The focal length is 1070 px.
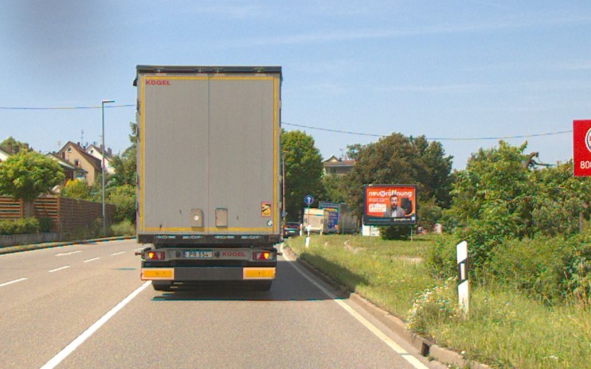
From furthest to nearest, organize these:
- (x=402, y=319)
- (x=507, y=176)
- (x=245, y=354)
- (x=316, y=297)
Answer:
(x=507, y=176) > (x=316, y=297) > (x=402, y=319) > (x=245, y=354)

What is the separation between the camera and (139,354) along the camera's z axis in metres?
11.7

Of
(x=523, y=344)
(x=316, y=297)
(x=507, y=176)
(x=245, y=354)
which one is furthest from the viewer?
(x=507, y=176)

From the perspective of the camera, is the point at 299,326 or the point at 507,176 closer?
the point at 299,326

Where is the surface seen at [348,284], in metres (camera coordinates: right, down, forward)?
(1.04, 1.86, 20.99)

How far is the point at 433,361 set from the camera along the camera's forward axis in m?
11.4

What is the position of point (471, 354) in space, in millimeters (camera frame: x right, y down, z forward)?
(1772, 1632, 10823)

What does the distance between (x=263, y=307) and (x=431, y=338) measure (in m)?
6.12

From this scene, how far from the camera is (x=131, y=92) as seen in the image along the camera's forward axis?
60.3ft

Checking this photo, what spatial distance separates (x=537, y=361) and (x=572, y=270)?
8.32m

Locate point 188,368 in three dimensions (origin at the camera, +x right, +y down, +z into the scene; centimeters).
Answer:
(-106, 175, 1059)

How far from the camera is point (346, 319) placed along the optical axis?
15616mm

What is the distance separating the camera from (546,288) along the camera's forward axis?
19.0m

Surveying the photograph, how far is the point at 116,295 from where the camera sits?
19.9m

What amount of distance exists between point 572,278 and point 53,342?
8.87 m

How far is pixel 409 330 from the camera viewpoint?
43.5 ft

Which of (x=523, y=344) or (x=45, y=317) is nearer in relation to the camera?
(x=523, y=344)

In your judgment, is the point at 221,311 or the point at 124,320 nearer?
the point at 124,320

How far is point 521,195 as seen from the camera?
1122 inches

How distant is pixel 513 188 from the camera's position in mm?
28818

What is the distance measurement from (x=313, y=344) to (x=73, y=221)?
46.5 meters

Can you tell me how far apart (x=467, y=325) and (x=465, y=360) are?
960mm

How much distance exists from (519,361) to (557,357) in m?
0.56
